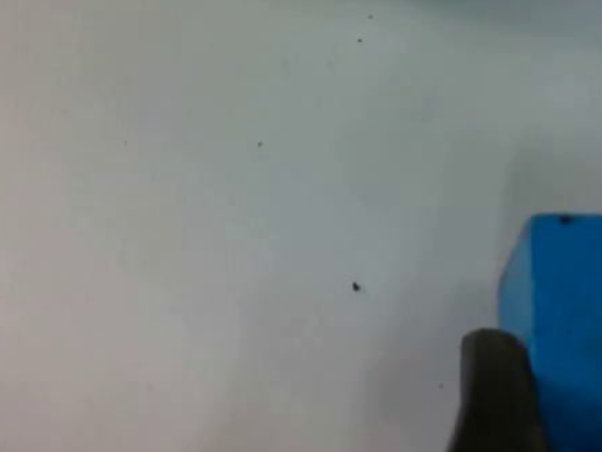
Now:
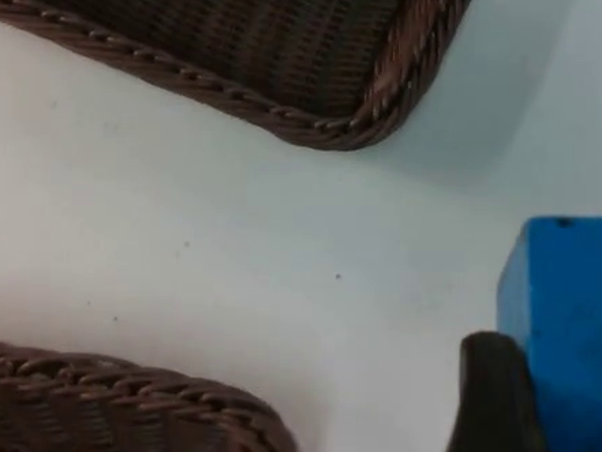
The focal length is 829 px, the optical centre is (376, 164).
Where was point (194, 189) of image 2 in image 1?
[15, 68]
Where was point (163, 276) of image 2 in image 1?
out of view
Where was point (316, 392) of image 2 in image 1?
out of view
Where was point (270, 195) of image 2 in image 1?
[197, 84]
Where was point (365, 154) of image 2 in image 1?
out of view
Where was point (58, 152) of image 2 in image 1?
out of view
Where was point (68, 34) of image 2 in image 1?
out of view
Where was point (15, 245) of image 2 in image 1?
out of view
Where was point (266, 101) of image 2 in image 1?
out of view
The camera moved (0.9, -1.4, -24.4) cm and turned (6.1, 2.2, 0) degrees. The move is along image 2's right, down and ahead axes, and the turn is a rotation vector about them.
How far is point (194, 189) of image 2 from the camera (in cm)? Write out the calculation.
Same point in image 1: (15, 68)
Lens distortion: small
With the camera's turn undone = (15, 68) rotated by (-6.1, -2.2, 0) degrees = (-21, 156)
Shift in x = -21 - 194 = -215 px
Pixels from centre = -21 - 376 = -397 px
Depth = (focal length * move right - pixels from centre * move ahead) / shift = (829 * 0.9 - (-397) * (-24.4)) / (-215) = (746.1 - 9686.8) / (-215) = -8940.7 / (-215) = 41.6 cm
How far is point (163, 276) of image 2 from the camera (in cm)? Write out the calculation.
Same point in image 1: out of view, so can't triangulate
Estimated depth: about 39.7 cm
